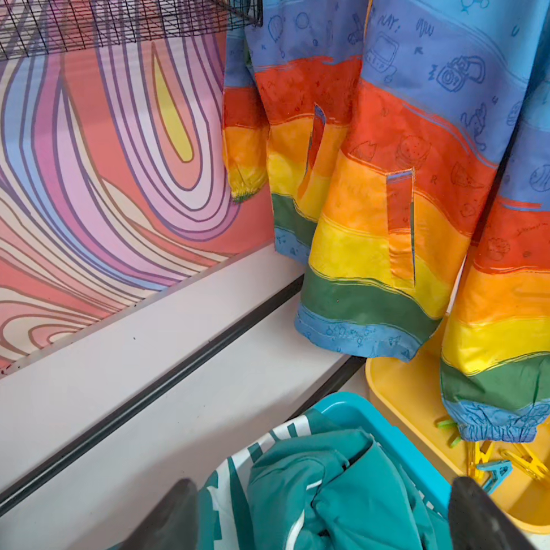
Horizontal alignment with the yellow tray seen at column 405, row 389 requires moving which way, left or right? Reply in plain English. The side of the gripper that the yellow tray seen at column 405, row 389 is on is the right.
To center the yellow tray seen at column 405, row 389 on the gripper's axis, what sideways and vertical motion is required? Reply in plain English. The in-plane displacement from the gripper axis to the yellow tray seen at column 405, row 389 amounts to 111 millimeters right and 255 millimeters down.
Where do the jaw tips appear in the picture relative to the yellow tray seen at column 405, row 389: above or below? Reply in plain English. In the picture, the jaw tips are below the yellow tray seen at column 405, row 389.
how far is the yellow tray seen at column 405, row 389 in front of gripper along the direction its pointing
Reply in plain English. Moving straight along its axis, the tool tip reaches the level of the yellow tray seen at column 405, row 389 after 333 millimeters.
